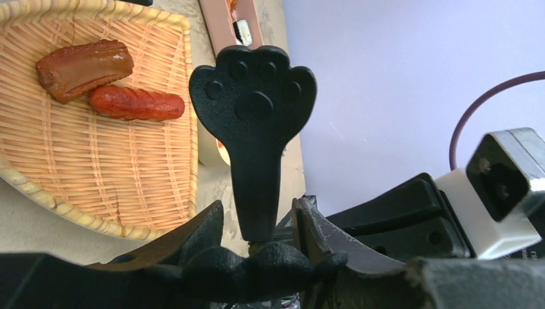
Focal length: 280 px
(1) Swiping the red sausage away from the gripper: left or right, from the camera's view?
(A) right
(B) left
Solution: (B)
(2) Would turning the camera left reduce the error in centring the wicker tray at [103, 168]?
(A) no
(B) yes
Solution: (B)
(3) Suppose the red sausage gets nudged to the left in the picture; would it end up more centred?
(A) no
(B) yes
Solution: (A)
